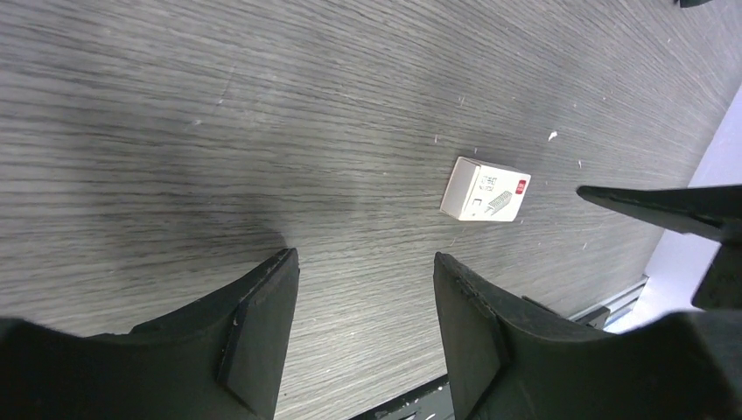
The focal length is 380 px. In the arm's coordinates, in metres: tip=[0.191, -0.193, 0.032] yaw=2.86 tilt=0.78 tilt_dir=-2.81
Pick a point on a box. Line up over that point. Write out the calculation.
Box: at (487, 185)
Going straight down, the gripper lands at: (332, 236)
Gap right in the picture: about 0.084 m
Gap up in the picture: about 0.009 m
Picture right, in the arm's axes = (cos(yaw), sin(yaw)) = (cos(2.86), sin(2.86)) = (-0.961, 0.278)
Picture up, in the arm's axes = (-sin(yaw), cos(yaw)) = (-0.278, -0.961)
Move = gap right * picture right + gap up * picture up = 0.084 * (-0.961, 0.278) + 0.009 * (-0.278, -0.961) = (-0.083, 0.015) m
Goal = tip + move = (0.191, -0.193) + (-0.083, 0.015) = (0.108, -0.178) m
Length of the move = sqrt((-0.083)^2 + 0.015^2) = 0.084 m
Lined up before moving (within 0.02 m)? 0.084 >= 0.02, so no
